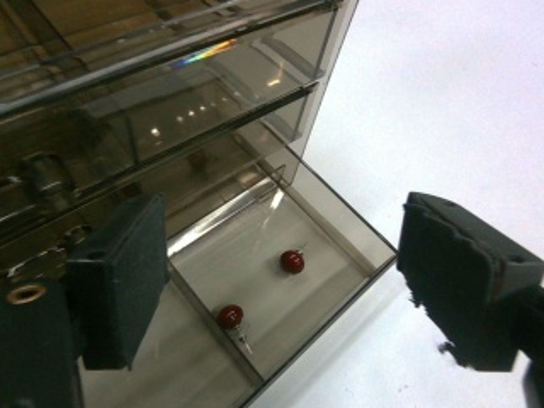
Of the surface at [334, 133] and the surface at [259, 143], the one in front from the camera's view is the surface at [259, 143].
In the comparison between the surface at [373, 68] and the surface at [429, 344], the closer to the camera is the surface at [429, 344].
Comparing how far the surface at [192, 147] and the surface at [209, 51] are from the camera, the farther is the surface at [192, 147].
The distance from the surface at [192, 147] to the surface at [259, 143] is 37 mm.
A string stretched from the surface at [429, 344] to the surface at [373, 68] would measure 192 mm.
The surface at [206, 164] is at a depth of 131 mm.
